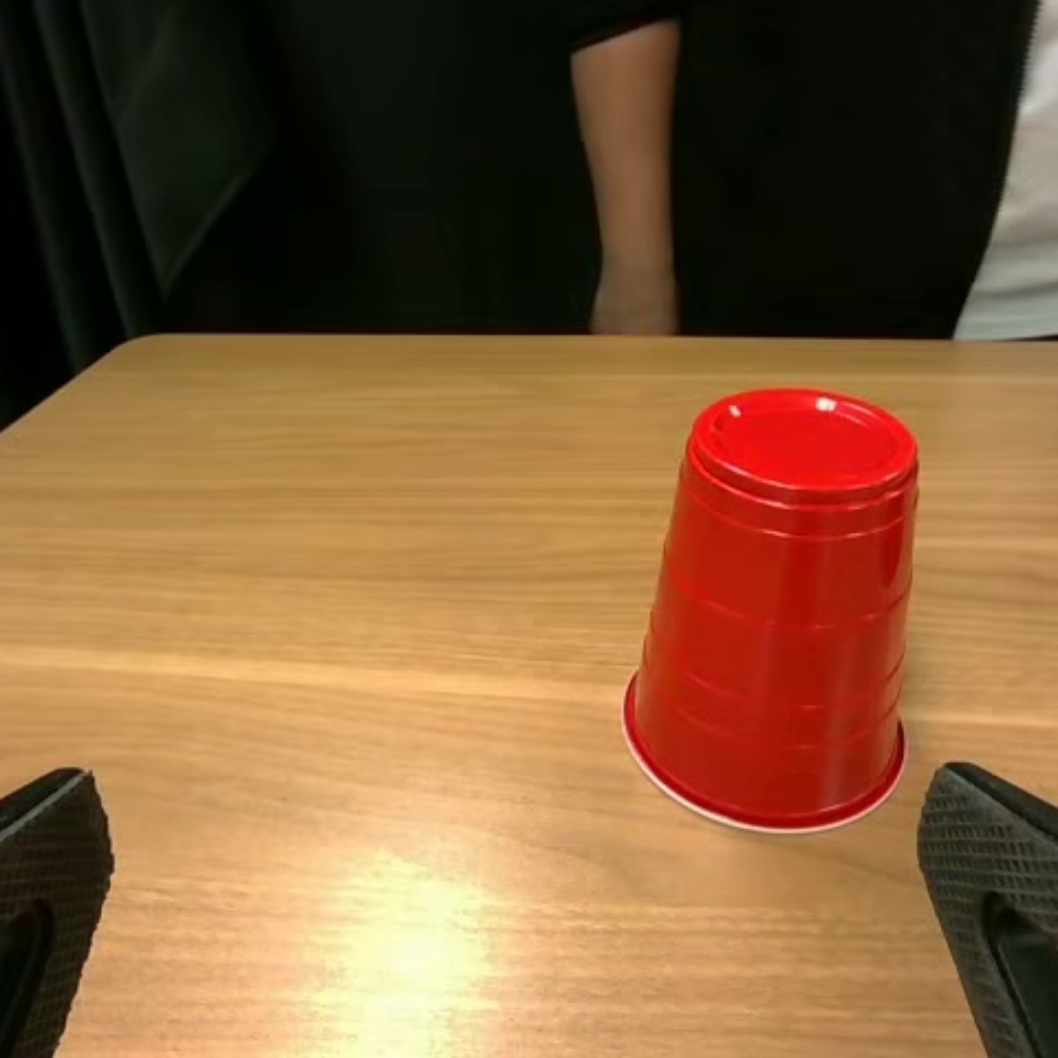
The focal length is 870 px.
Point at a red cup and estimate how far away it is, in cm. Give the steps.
Position in the image: (765, 688)
Endpoints: (760, 827), (780, 391)
Size in pixels = sqrt((780 - 760)**2 + (827 - 391)**2) = 436 px
Real size ~ 13.3 cm
Distance from the camera = focal length * real size / size in pixels = 870 * 13.3 / 436 = 26.5 cm
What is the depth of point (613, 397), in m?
0.524
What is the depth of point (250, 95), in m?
0.607
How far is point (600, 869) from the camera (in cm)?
25.6
